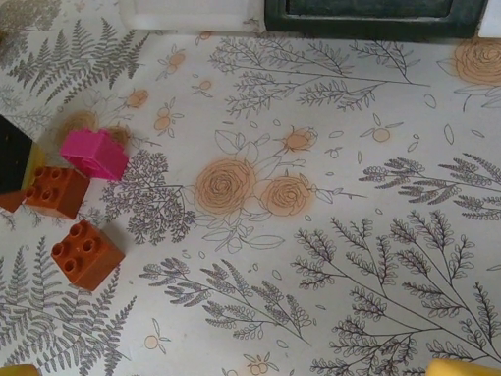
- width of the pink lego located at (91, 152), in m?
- 0.043 m
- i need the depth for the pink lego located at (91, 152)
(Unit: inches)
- 9.8 in
